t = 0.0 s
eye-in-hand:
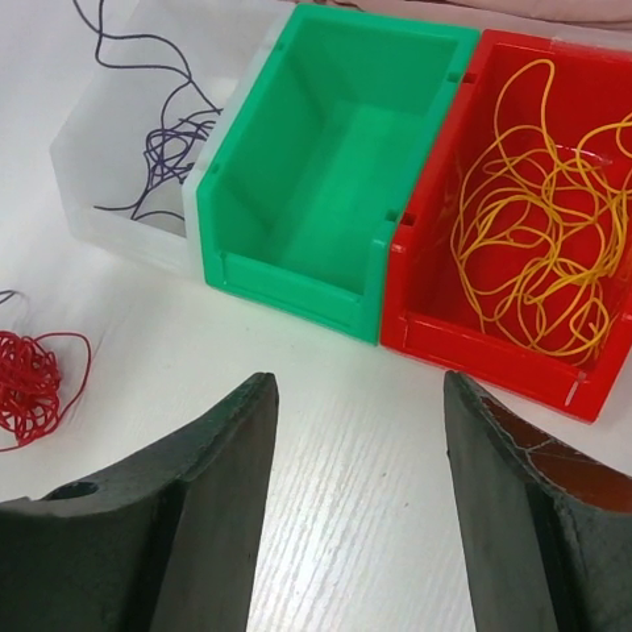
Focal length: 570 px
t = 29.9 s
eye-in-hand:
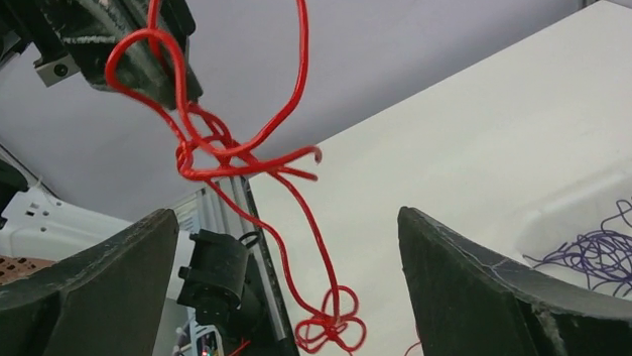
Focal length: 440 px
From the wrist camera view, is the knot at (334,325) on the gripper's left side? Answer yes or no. no
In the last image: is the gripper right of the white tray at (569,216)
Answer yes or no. no
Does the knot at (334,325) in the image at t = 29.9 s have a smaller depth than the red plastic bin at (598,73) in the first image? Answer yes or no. no
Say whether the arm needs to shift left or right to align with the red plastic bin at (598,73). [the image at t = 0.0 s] right
